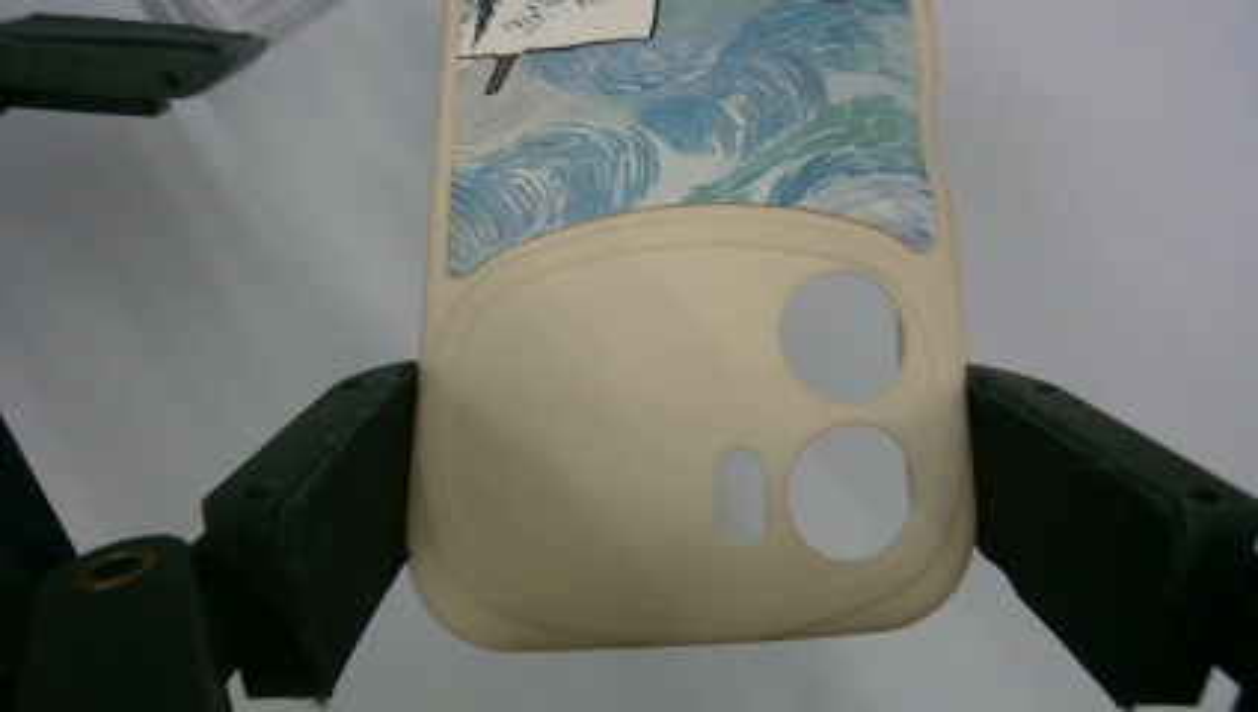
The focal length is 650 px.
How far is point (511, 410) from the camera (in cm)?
8.0
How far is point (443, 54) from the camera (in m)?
0.10
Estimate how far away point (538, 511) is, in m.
0.08
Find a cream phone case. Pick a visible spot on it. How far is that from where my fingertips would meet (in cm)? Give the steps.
Where the fingertips would meet: pixel (678, 393), depth ≈ 11.2 cm
Cream phone case: pixel (686, 164), depth ≈ 8.3 cm
Ahead = object depth − fingertip depth = 8.3 − 11.2 = -2.9 cm
Right of the fingertips ≈ -0.1 cm
Down from the fingertips ≈ -3.1 cm
Distance = √(ahead² + right² + down²) = √((-2.9)² + (-0.1)² + (-3.1)²) = 4.2 cm
